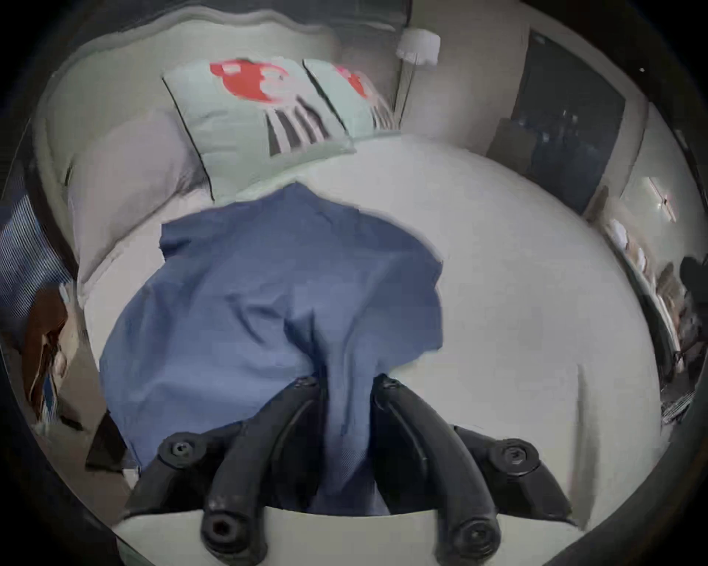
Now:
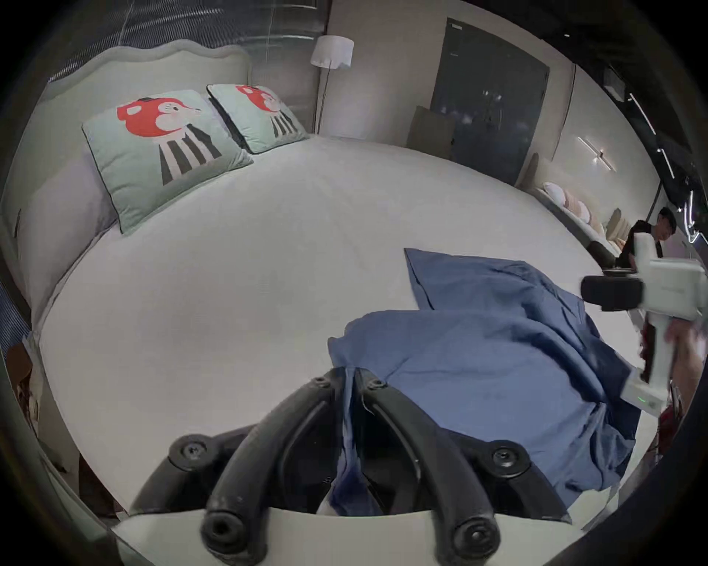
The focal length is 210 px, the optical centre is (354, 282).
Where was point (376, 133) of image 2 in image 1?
[456, 138]
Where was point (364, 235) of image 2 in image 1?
[493, 264]
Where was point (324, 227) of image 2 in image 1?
[459, 248]
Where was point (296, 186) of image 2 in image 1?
[416, 190]
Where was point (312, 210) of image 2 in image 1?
[443, 224]
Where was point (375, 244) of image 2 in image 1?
[503, 276]
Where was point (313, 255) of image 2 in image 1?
[459, 277]
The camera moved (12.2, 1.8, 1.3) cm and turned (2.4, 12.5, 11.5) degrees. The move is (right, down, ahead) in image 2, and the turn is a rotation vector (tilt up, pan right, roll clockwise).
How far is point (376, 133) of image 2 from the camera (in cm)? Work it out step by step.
Same point in image 1: (456, 138)
Lens distortion: too large to triangulate
Estimated depth ≈ 211.8 cm
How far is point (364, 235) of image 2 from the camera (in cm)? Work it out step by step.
Same point in image 1: (493, 264)
Lens distortion: too large to triangulate
Estimated depth ≈ 29.3 cm
